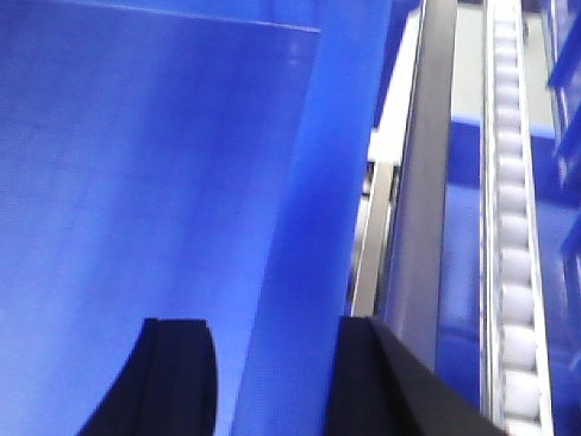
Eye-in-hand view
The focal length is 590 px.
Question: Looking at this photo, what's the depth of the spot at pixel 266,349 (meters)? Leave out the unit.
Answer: 0.122

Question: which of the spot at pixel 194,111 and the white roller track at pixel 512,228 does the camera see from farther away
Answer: white roller track at pixel 512,228

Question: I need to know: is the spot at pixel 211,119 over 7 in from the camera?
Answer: yes

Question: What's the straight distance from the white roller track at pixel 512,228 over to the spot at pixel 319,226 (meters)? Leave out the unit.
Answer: 0.367

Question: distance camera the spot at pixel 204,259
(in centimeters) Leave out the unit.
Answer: 27.8

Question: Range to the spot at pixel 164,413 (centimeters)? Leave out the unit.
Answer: 8.5

